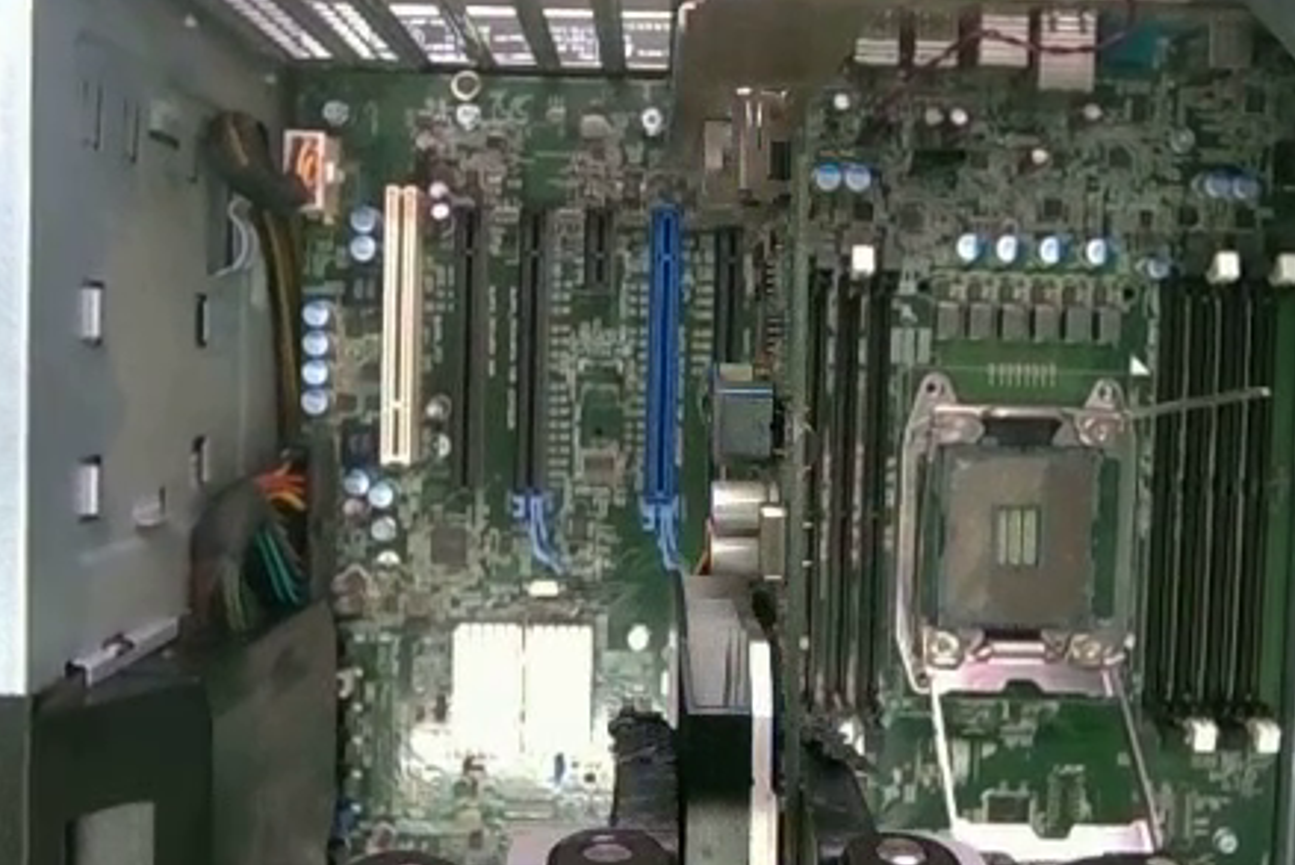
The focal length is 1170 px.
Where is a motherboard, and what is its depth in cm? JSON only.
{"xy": [918, 355], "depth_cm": 37.2}
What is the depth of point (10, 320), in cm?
22.4
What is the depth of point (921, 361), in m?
0.372
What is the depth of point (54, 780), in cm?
23.0
